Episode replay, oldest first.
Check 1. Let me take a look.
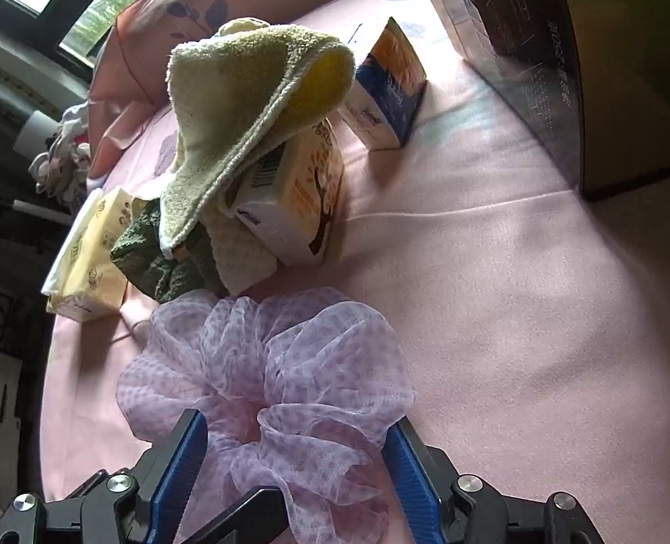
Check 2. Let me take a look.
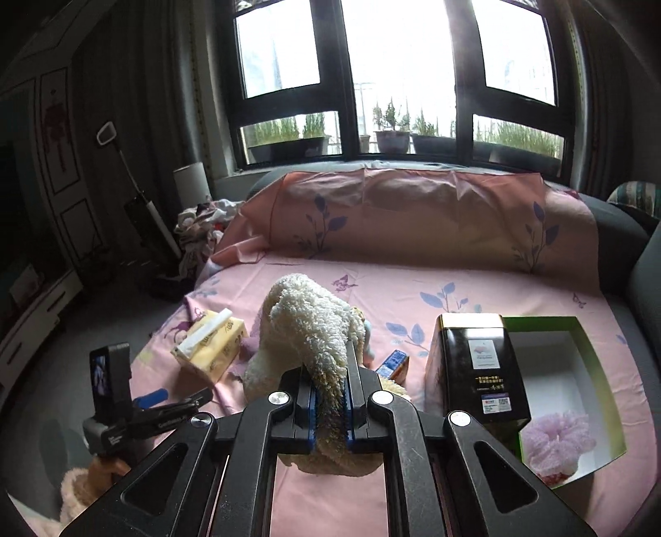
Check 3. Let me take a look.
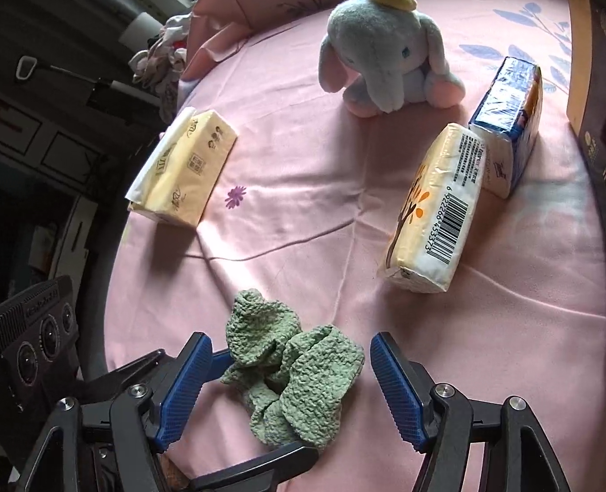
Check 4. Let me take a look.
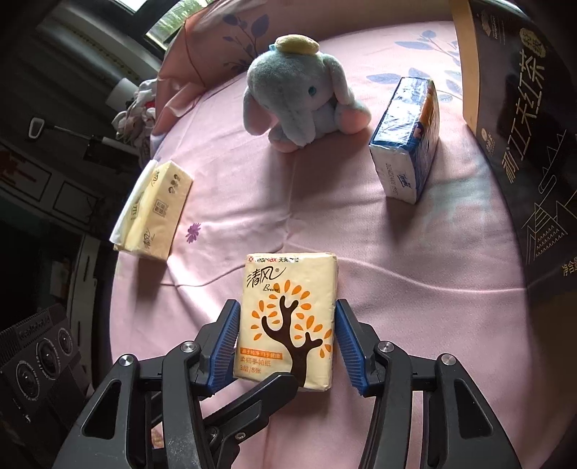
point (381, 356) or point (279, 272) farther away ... point (279, 272)
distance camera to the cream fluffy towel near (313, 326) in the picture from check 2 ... 116 mm
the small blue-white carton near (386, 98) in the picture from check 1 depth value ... 165 mm
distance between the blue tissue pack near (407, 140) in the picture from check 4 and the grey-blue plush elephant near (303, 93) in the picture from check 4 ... 77 mm
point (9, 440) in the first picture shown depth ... 1109 mm
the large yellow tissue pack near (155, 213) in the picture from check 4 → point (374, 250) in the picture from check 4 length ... 235 mm
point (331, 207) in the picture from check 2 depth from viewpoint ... 662 mm
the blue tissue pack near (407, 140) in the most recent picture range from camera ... 87 mm
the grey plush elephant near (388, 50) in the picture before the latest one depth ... 121 mm
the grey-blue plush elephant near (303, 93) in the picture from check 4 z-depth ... 122 mm
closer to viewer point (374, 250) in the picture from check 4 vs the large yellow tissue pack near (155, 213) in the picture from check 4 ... point (374, 250) in the picture from check 4
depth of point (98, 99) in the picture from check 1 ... 497 mm
